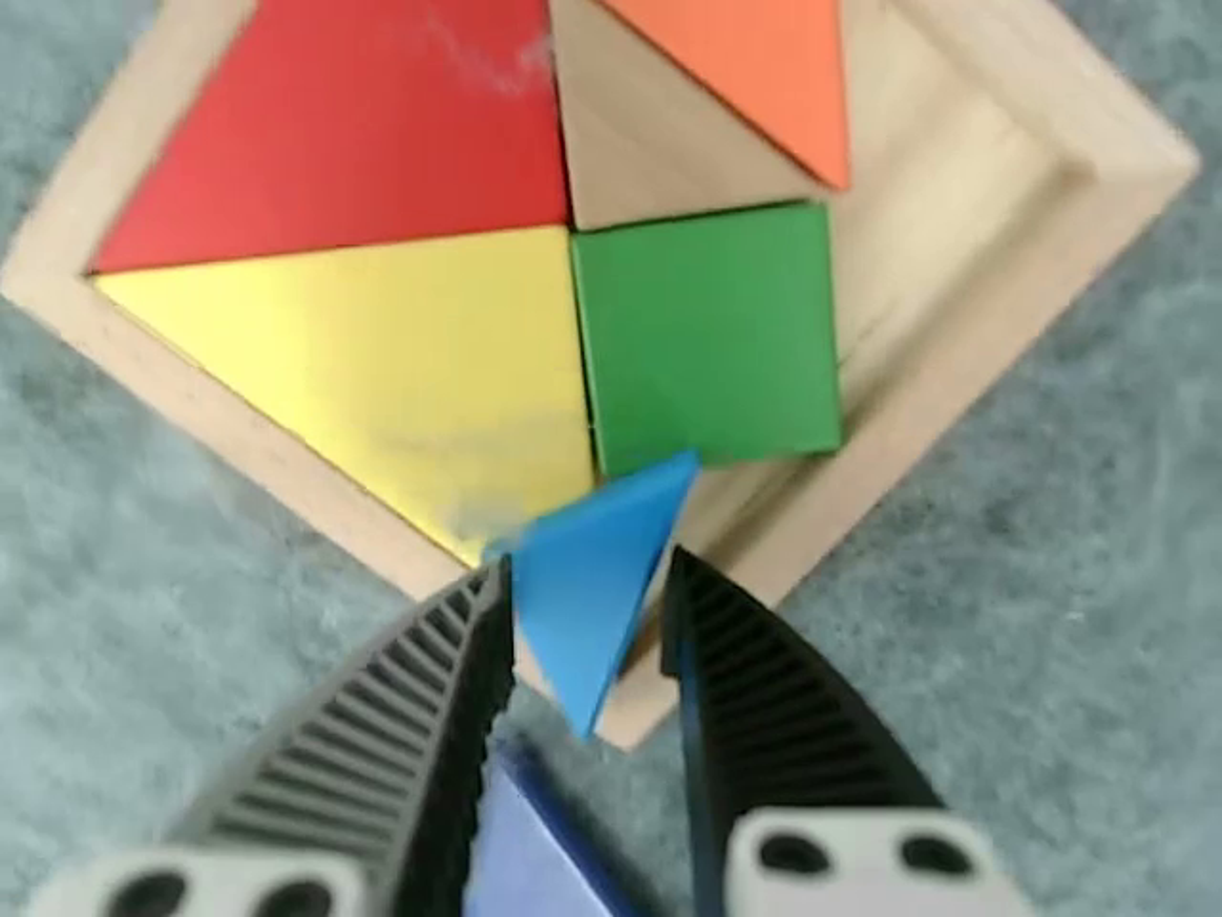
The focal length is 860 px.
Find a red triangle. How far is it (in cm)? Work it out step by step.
Pixel: (344, 125)
Edge pixels: (170, 138), (554, 97)
Apparent span = sqrt((554 - 170)**2 + (138 - 97)**2) = 386 px
Real span ~ 5.3 cm
Distance from the camera = focal length * real span / apparent span = 860 * 5.3 / 386 = 11.8 cm
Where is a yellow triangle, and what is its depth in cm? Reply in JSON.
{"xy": [382, 363], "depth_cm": 12.6}
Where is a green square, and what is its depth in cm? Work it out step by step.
Pixel: (707, 335)
Edge pixels: (584, 356), (834, 324)
Apparent span = sqrt((834 - 584)**2 + (356 - 324)**2) = 252 px
Real span ~ 3.6 cm
Distance from the camera = focal length * real span / apparent span = 860 * 3.6 / 252 = 12.3 cm
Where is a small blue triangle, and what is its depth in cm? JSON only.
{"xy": [598, 560], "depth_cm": 12.1}
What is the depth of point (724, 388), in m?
0.125
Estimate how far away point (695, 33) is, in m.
0.112
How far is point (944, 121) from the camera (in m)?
0.122
